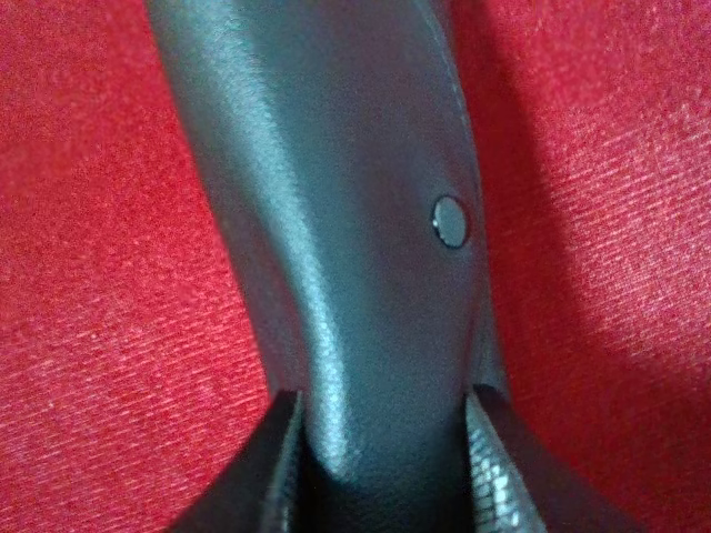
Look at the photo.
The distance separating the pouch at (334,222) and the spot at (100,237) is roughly 10.0 cm.
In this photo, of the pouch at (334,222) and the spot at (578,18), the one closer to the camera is the pouch at (334,222).
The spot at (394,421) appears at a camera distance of 10.5 cm.
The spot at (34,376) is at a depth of 18.4 cm.
